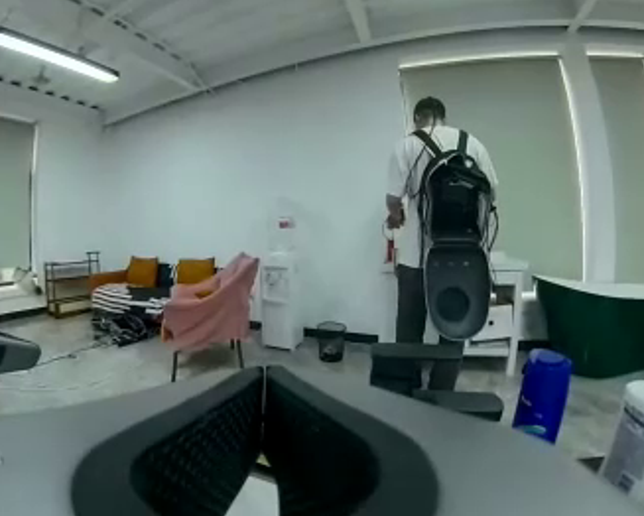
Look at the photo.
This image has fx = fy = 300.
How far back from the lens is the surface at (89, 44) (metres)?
Approximately 1.74m.
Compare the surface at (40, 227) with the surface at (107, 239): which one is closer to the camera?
The surface at (40, 227) is closer.
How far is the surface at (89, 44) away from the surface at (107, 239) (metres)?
Just about 2.59m.
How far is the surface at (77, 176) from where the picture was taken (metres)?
3.03m or so.
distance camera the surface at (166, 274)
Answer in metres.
Looks like 3.15m.
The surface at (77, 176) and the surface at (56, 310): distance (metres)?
Roughly 1.80m in a straight line.
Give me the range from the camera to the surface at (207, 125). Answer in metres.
Looks like 2.90m.
